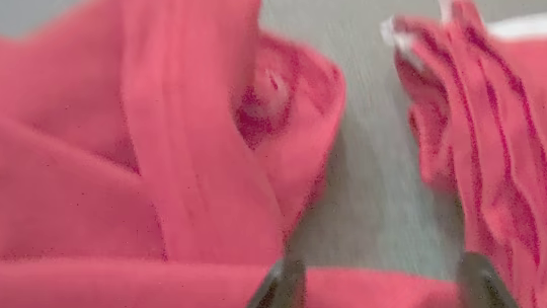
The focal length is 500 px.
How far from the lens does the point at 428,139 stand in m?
0.165

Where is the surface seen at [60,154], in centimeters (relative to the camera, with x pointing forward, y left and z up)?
(13.6, 5.2, -0.1)

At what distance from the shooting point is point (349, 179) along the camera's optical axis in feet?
0.573

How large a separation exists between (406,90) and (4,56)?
0.450 ft

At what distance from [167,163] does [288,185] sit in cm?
4.0

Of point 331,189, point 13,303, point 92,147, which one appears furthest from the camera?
point 331,189

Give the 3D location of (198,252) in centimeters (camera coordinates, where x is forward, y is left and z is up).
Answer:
(12.1, 1.8, -2.3)

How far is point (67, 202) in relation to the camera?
134mm

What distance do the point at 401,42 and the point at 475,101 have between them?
5.8cm

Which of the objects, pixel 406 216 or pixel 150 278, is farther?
pixel 406 216

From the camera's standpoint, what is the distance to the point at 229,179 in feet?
0.420

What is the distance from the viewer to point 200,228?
0.123 meters

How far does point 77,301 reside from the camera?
0.110 m

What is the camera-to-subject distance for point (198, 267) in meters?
0.113

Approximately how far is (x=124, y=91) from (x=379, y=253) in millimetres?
85

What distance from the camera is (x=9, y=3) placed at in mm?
258

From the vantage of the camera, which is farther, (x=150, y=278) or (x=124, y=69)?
(x=124, y=69)

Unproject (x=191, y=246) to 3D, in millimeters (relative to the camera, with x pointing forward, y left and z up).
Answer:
(122, 19, -22)

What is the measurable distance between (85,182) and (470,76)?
0.110m

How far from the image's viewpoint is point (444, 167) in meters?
0.145

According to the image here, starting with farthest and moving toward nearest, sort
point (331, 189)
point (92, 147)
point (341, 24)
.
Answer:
point (341, 24), point (331, 189), point (92, 147)

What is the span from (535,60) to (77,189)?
0.156 meters

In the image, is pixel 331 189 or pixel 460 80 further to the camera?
pixel 331 189
